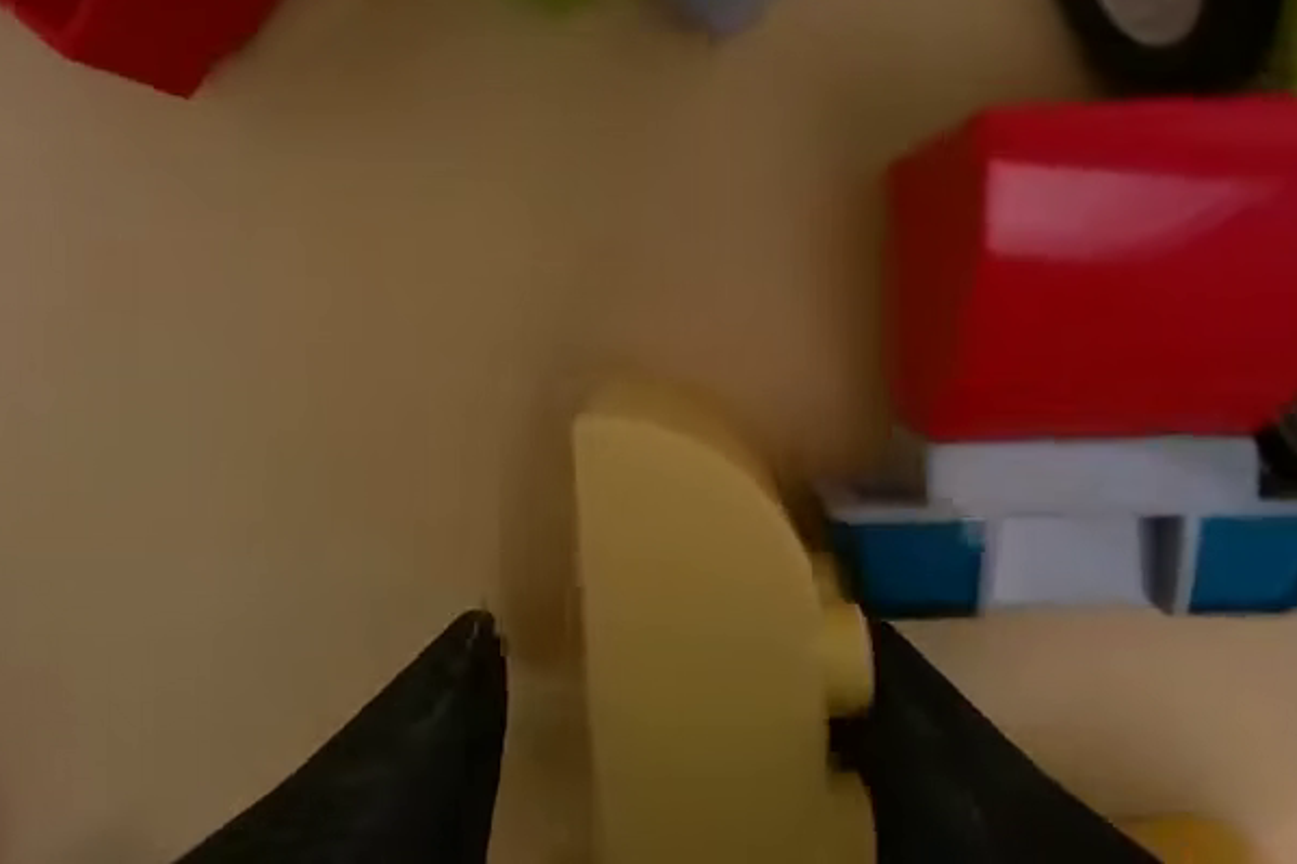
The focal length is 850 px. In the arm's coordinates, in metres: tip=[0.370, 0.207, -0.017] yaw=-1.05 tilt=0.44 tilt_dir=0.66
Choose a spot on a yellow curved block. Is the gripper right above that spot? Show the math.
Yellow curved block: pixel (704, 657)
Where the gripper would land: (661, 659)
Gap right in the image ≈ 0.005 m
Gap up in the image ≈ 0.007 m
Image right, in the arm's axes = (cos(yaw), sin(yaw)) = (cos(-1.05), sin(-1.05)) = (0.498, -0.867)
Image up, in the arm's axes = (-sin(yaw), cos(yaw)) = (0.867, 0.498)
Move = gap right * image right + gap up * image up = 0.005 * (0.498, -0.867) + 0.007 * (0.867, 0.498) = (0.009, -0.001) m
New position = tip + move = (0.370, 0.207) + (0.009, -0.001) = (0.379, 0.206) m
Length of the move = sqrt(0.009^2 + (-0.001)^2) = 0.009 m
Lined up (within 0.02 m)? 0.009 < 0.02, so yes
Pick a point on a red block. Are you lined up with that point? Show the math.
Red block: pixel (1127, 269)
Where the gripper would land: (661, 659)
Gap right in the image ≈ 0.039 m
Gap up in the image ≈ 0.041 m
Image right, in the arm's axes = (cos(yaw), sin(yaw)) = (cos(-1.05), sin(-1.05)) = (0.498, -0.867)
Image up, in the arm's axes = (-sin(yaw), cos(yaw)) = (0.867, 0.498)
Move = gap right * image right + gap up * image up = 0.039 * (0.498, -0.867) + 0.041 * (0.867, 0.498) = (0.055, -0.013) m
New position = tip + move = (0.370, 0.207) + (0.055, -0.013) = (0.425, 0.194) m
Length of the move = sqrt(0.055^2 + (-0.013)^2) = 0.057 m
Lined up (within 0.02 m)? 0.057 >= 0.02, so no
